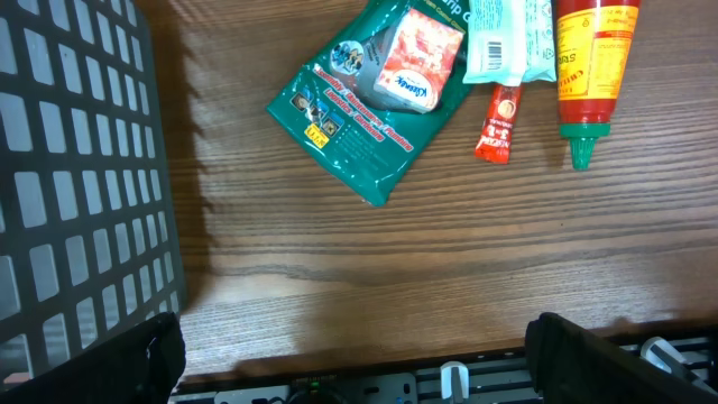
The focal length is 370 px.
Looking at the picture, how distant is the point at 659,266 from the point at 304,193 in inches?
14.58

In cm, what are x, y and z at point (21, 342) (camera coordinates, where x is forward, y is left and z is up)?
(15.7, 14.7, -6.1)

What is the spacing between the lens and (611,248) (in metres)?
0.368

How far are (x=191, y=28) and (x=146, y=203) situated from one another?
0.177 metres

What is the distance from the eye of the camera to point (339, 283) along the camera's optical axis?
14.61 inches

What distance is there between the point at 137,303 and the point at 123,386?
21.3cm

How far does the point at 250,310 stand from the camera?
0.374m

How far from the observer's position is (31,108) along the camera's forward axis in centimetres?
17.7

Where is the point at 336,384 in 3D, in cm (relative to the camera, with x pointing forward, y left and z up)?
(35.4, 2.3, -17.7)

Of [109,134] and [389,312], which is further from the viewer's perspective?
[389,312]

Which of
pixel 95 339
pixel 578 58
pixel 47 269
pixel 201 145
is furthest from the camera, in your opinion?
pixel 201 145

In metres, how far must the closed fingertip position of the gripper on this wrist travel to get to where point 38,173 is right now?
0.184

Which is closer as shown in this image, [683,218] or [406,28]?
[406,28]

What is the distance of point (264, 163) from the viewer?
358 millimetres

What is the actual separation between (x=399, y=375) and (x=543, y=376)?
0.936ft

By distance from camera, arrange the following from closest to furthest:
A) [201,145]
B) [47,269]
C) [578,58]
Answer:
[47,269] → [578,58] → [201,145]

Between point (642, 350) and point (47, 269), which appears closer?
point (47, 269)

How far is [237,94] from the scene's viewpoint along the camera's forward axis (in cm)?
35.0

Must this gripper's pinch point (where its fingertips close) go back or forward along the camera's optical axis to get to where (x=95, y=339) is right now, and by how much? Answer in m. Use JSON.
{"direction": "forward", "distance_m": 0.110}

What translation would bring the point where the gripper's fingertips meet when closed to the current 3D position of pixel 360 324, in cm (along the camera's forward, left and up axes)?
(28.1, -0.2, -9.2)

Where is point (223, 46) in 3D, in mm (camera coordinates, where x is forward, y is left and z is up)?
(346, 130, 150)

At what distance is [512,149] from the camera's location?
14.08 inches

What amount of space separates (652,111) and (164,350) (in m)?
0.446

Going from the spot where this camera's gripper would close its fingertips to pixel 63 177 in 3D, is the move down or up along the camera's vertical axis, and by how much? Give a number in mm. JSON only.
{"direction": "up", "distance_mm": 47}

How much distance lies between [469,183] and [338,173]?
0.131 meters

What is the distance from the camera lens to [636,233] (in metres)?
0.367

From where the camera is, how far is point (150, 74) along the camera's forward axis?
32.3cm
